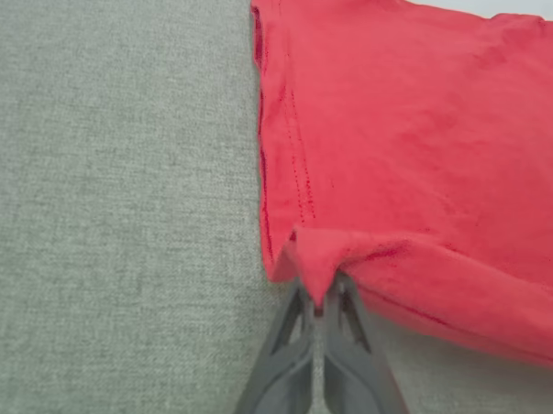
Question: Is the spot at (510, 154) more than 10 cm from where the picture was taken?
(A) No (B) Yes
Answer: (B) Yes

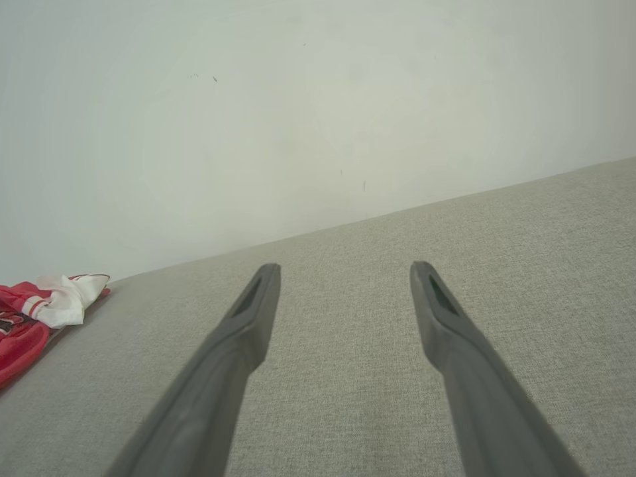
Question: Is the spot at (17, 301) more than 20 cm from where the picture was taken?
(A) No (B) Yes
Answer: (B) Yes

